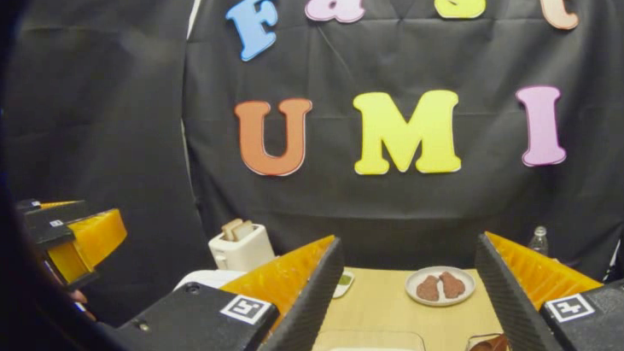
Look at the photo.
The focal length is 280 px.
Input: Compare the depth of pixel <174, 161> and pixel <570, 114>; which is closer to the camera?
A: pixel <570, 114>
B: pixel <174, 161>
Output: A
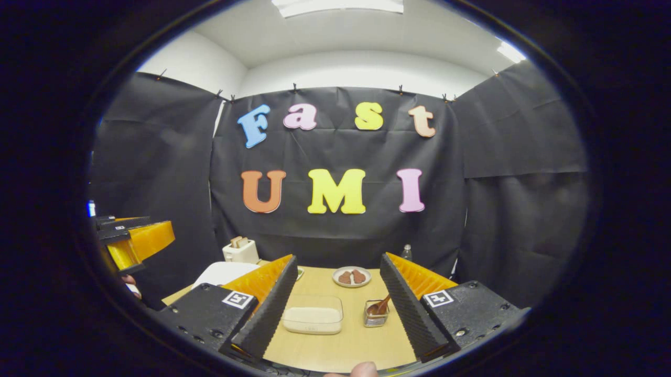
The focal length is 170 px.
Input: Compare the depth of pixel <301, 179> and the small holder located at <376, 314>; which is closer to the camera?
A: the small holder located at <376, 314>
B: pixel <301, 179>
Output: A
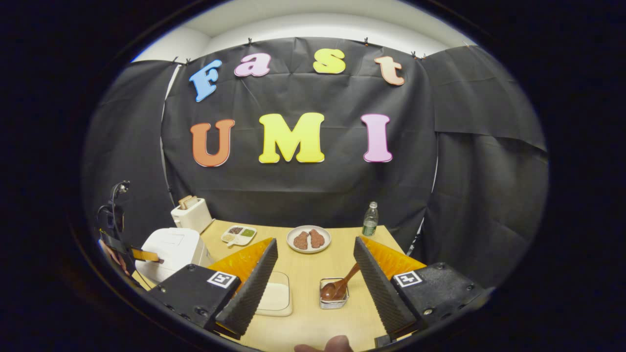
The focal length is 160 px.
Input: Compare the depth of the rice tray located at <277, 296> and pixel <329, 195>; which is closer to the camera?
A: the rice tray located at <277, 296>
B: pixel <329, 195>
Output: A
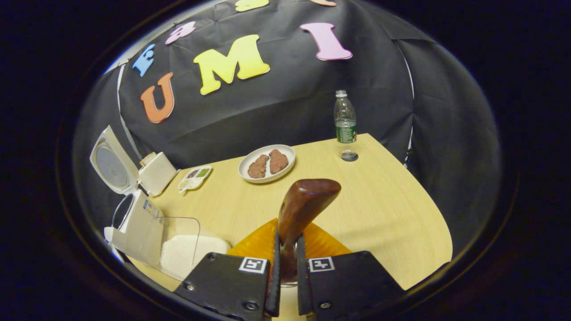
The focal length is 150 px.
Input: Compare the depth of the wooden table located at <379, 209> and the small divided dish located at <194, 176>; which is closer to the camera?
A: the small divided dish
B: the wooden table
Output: B
